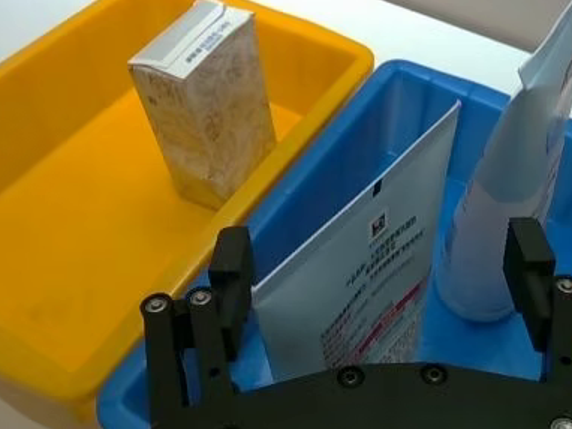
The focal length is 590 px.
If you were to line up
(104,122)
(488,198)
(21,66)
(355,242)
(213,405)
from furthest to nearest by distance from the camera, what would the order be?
1. (104,122)
2. (21,66)
3. (488,198)
4. (355,242)
5. (213,405)

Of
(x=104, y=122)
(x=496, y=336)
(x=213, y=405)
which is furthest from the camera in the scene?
(x=104, y=122)

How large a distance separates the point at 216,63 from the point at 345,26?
214mm

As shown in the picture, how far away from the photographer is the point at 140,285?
13.07 inches

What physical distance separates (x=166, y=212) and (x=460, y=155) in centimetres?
17.7

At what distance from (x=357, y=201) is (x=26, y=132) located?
296 millimetres

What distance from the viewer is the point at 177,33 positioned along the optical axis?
0.290 m

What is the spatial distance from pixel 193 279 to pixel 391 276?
0.114 metres

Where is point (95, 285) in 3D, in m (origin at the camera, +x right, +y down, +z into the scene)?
(-0.102, 0.038, 0.335)

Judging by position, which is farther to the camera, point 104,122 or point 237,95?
point 104,122

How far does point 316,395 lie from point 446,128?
76 millimetres

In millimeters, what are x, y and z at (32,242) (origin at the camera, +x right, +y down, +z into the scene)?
(-142, 15, 353)

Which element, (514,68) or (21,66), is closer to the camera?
(21,66)

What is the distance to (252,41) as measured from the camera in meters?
0.307

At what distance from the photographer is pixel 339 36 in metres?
0.341

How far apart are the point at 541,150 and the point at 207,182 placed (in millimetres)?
192

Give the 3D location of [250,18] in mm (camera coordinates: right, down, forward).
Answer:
(-18, -100, 299)

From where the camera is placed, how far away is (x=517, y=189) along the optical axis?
0.668 ft

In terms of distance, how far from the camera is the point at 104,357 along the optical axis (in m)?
0.229

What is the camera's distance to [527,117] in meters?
0.173

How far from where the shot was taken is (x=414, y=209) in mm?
152

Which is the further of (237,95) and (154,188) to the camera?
(154,188)

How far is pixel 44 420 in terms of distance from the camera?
0.296m
